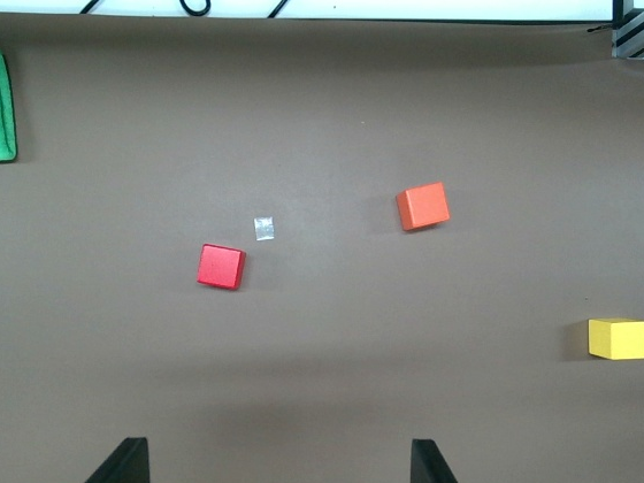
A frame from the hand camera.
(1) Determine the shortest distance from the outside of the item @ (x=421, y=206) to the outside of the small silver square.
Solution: Approx. 16.9 cm.
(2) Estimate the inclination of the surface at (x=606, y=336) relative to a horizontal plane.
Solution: Approx. 89 degrees.
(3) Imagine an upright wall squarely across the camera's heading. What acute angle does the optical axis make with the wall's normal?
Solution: Approx. 84 degrees.
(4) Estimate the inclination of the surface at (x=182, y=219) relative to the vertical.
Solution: Approx. 90 degrees.
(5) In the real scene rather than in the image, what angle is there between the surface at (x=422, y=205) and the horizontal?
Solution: Approx. 2 degrees.
